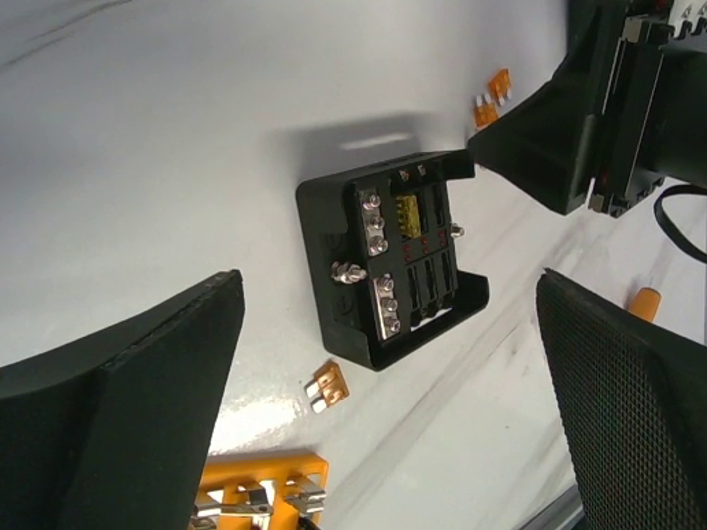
Straight-line range from the fingertips to the yellow fuse at (408, 207): 9.7 cm.
The TCP must translate sideways to align with the black fuse box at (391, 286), by 0.7 cm to the right.
Depth-wise, along the approach, the black fuse box lies in front of the fingers by 4.8 cm.
